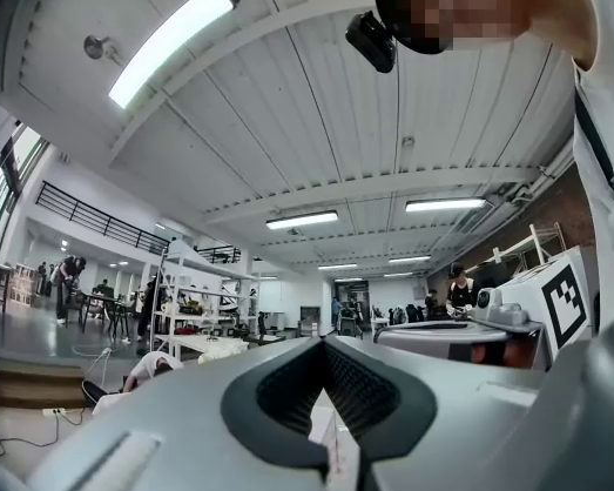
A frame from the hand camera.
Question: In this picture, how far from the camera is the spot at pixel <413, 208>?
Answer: Maybe 225.8cm.

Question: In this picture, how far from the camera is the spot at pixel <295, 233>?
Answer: Maybe 329.4cm.

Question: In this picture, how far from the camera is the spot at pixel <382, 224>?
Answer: Maybe 371.2cm.

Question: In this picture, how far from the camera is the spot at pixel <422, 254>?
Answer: Maybe 483.0cm.

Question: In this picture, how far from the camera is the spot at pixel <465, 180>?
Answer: Maybe 185.3cm.

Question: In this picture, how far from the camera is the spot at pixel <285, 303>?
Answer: Maybe 543.2cm.

